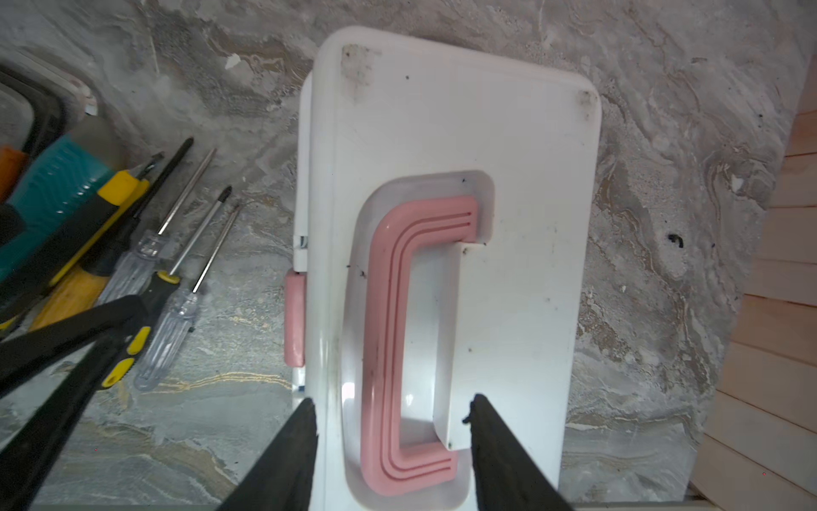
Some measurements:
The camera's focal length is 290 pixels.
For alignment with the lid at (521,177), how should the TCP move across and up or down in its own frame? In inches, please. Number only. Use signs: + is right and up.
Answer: 2.5, 2.3
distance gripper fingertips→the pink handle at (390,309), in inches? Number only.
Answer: 1.5
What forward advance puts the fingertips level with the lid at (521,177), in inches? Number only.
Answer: 2.7
